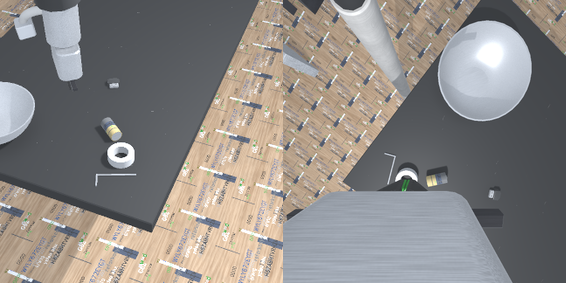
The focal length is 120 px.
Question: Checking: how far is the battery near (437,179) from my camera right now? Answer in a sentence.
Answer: In camera coordinates, the battery near (437,179) has a depth of 29.3 cm.

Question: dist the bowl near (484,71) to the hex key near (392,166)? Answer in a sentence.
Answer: Measured point to point, the bowl near (484,71) and the hex key near (392,166) are 32.2 cm apart.

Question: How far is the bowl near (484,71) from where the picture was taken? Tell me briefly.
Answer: The bowl near (484,71) is at a depth of 27.9 cm.

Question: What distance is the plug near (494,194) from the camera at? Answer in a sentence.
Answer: The distance between the camera and the plug near (494,194) comes out to 31.6 cm.

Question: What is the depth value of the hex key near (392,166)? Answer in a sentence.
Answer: The depth at the hex key near (392,166) is 31.0 cm.

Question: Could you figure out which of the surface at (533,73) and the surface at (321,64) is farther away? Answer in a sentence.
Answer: Between the surface at (533,73) and the surface at (321,64), the more distant from the lens is the surface at (321,64).

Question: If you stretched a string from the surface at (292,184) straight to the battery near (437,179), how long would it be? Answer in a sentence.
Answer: A string stretched from the surface at (292,184) to the battery near (437,179) would measure 170.3 cm.

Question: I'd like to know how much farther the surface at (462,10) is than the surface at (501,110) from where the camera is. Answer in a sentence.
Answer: Relative to the surface at (501,110), the surface at (462,10) is further back by 77.2 cm.

